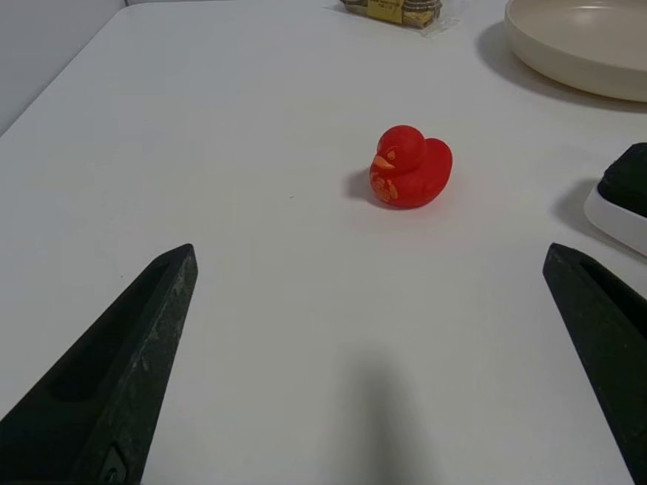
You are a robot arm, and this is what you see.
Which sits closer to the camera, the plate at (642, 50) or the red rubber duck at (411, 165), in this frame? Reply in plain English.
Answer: The red rubber duck is in front.
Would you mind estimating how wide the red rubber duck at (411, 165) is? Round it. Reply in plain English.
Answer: Something like 0.04 m.
